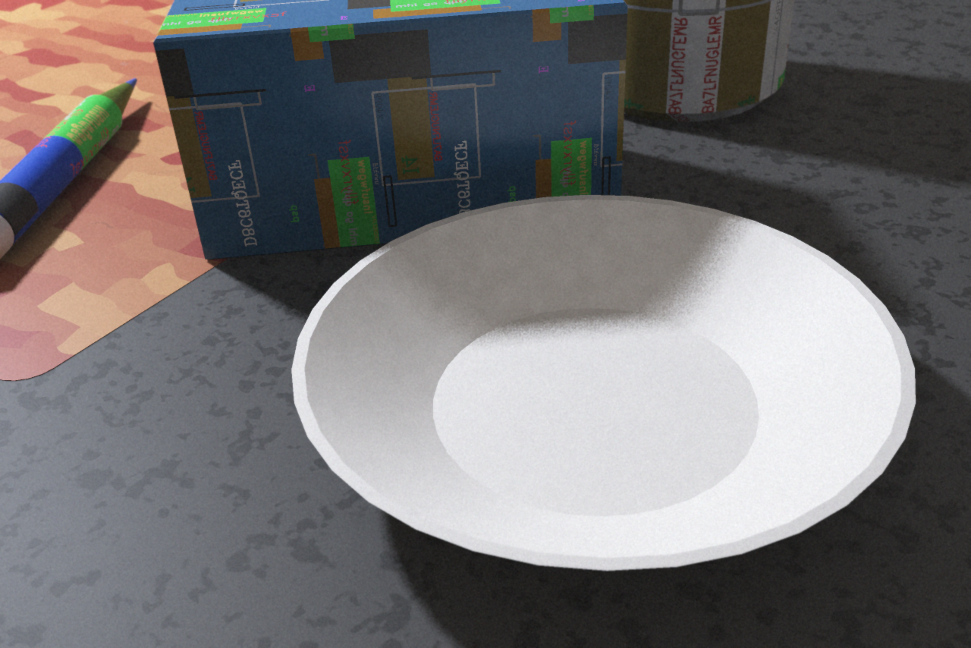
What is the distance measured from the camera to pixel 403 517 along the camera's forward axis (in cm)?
19.6

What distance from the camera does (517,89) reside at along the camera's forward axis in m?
0.302

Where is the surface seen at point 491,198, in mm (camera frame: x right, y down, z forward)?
(2, -40, 321)

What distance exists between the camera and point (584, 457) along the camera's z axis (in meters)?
0.236

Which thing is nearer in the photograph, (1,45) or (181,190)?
(181,190)

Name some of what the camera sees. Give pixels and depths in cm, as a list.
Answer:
- plate (604, 382): 25.8 cm

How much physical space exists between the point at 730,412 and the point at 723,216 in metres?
0.066

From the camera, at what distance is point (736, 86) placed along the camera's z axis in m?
0.383

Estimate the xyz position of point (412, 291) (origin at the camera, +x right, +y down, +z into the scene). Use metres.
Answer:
(-0.020, -0.009, 0.276)

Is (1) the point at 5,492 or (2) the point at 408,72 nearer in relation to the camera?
(1) the point at 5,492

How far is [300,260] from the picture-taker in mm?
322

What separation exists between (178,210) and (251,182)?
0.056 m

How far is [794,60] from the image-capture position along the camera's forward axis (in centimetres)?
44.2

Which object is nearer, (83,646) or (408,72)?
(83,646)

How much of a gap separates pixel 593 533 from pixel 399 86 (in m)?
0.151

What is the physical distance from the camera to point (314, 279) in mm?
313

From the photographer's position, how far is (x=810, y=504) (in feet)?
0.643

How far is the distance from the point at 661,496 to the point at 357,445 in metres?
0.068
